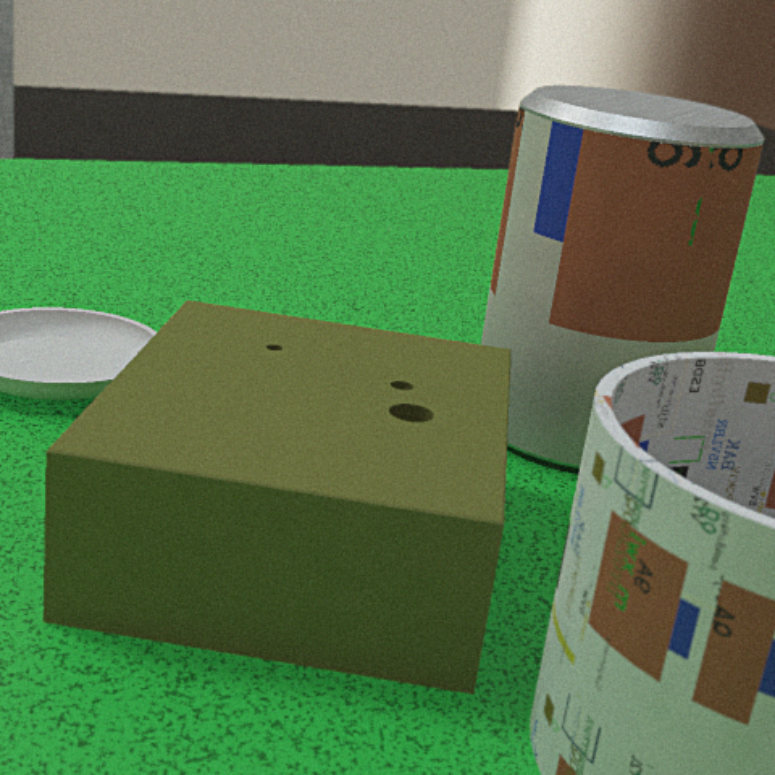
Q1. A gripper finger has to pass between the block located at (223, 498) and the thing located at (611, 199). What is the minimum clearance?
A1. 0.018 metres

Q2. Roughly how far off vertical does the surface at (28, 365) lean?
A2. 90 deg

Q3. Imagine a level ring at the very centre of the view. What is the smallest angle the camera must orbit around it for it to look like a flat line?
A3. 22 deg

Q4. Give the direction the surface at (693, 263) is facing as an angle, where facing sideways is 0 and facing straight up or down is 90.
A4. 0 deg

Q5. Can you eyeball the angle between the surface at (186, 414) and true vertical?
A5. 90 deg

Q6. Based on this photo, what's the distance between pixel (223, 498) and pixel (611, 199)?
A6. 0.152 metres

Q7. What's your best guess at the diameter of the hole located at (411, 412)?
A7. 0.011 metres

